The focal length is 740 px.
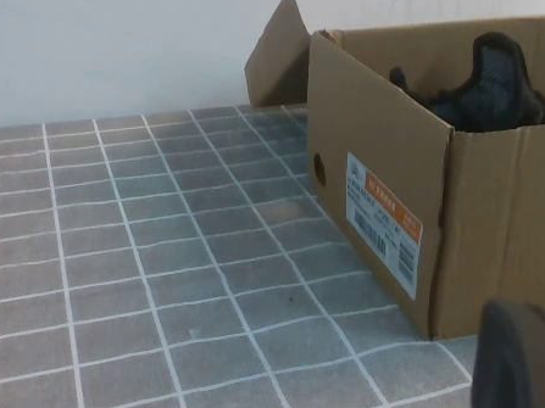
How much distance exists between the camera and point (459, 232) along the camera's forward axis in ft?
1.262

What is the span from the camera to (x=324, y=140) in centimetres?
54.7

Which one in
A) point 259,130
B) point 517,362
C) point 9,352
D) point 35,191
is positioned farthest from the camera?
point 259,130

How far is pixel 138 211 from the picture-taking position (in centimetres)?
55.9

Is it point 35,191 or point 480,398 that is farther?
point 35,191

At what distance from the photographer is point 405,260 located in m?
0.429

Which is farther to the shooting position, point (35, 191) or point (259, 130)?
point (259, 130)

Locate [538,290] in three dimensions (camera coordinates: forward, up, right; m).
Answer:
(0.415, -0.048, 0.147)

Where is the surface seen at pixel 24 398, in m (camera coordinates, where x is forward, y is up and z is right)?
(0.375, -0.099, -0.125)

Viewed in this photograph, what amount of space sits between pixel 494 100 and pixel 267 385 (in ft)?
0.880

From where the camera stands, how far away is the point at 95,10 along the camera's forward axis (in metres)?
0.691

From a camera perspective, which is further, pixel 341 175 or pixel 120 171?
pixel 120 171

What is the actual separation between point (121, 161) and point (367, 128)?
0.263 metres

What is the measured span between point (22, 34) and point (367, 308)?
16.94 inches

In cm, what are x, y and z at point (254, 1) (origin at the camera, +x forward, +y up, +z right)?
(73.7, 20.2, -1.8)

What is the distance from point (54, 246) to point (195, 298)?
122 mm

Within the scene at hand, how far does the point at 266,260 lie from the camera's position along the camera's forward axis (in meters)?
0.497

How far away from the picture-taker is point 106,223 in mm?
541

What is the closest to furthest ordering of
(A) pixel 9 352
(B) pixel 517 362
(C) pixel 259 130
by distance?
(B) pixel 517 362, (A) pixel 9 352, (C) pixel 259 130

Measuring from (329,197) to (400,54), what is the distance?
12.2 cm

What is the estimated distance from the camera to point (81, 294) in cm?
46.0

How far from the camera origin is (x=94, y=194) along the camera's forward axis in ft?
1.917
